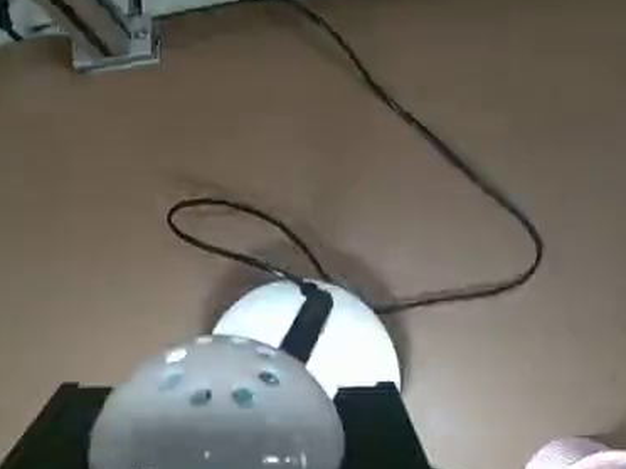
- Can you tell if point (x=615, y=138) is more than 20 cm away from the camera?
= yes
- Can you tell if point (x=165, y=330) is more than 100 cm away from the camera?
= no
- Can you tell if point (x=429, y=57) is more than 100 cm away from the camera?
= no
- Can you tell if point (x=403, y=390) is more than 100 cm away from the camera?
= no
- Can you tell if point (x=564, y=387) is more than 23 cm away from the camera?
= yes
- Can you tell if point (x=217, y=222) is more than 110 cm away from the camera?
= no
